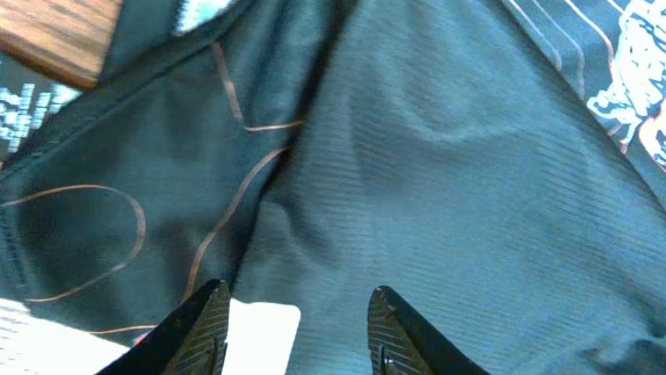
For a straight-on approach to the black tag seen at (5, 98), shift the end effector 8.4 centimetres to the left and 4.3 centimetres up.
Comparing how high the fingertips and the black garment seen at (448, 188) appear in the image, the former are lower.
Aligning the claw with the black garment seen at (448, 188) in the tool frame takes 5.4 centimetres to the right and 0.4 centimetres up.
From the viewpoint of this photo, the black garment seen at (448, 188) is 13.8 centimetres away.
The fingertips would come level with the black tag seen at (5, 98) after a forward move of 3.3 centimetres.
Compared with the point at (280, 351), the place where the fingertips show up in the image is higher.
